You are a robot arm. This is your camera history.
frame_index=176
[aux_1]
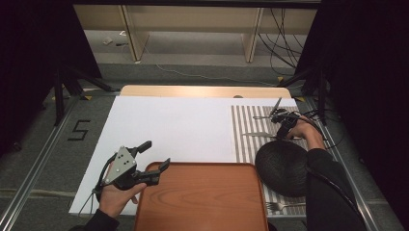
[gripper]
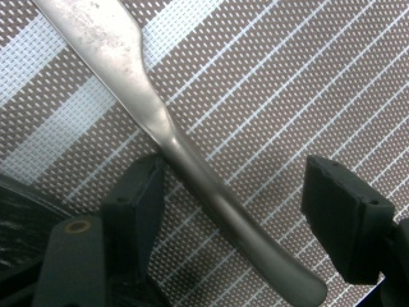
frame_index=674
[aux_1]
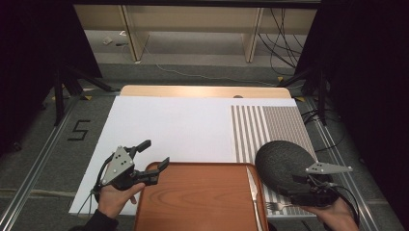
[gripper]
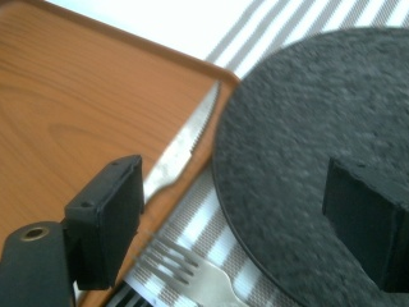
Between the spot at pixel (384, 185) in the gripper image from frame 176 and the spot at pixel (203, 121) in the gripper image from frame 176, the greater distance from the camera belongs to the spot at pixel (384, 185) in the gripper image from frame 176.
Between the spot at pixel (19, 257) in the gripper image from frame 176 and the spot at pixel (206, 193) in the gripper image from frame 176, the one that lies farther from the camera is the spot at pixel (206, 193) in the gripper image from frame 176.
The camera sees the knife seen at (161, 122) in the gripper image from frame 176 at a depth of 96 millimeters.
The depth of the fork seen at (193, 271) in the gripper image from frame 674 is 173 millimeters.
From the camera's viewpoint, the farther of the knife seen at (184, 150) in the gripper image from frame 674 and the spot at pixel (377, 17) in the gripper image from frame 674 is the spot at pixel (377, 17) in the gripper image from frame 674.
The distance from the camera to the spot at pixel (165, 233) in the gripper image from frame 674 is 189 millimeters.
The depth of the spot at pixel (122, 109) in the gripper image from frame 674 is 246 millimeters.
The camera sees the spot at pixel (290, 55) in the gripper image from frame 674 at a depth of 214 millimeters.
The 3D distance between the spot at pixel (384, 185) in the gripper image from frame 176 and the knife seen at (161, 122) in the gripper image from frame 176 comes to 109 millimeters.
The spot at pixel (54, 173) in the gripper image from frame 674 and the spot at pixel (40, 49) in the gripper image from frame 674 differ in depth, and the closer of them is the spot at pixel (54, 173) in the gripper image from frame 674.
